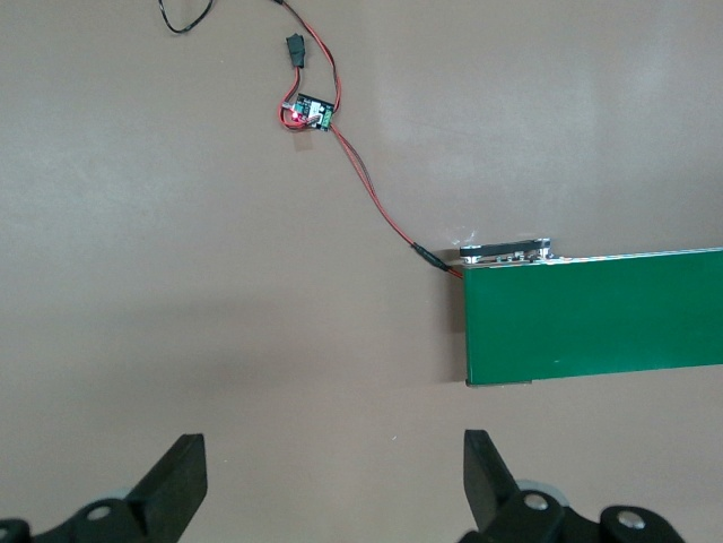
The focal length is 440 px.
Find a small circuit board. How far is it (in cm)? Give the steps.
Location: (310, 108)
Edge pixels: (292, 105), (330, 118)
Size in pixels = √((330 - 292)² + (118 - 105)²) = 40 px
Actual size ≈ 5.1 cm
Distance from the camera = focal length × actual size / size in pixels = 440 × 5.1 / 40 = 56.1 cm
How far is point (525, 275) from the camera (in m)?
0.54
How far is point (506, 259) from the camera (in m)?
0.55
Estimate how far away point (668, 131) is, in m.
0.58
